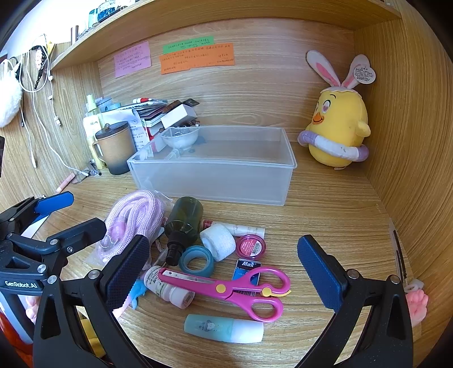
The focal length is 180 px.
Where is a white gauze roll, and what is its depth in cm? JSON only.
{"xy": [216, 238], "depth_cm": 17.8}
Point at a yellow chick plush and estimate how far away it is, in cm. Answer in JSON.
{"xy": [334, 136], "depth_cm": 26.3}
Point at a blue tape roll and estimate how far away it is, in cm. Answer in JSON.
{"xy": [192, 252], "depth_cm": 18.7}
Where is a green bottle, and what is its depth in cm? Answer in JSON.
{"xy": [184, 219], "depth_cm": 19.8}
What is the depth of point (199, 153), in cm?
40.0
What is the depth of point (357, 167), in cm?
32.9
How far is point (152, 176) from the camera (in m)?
0.266
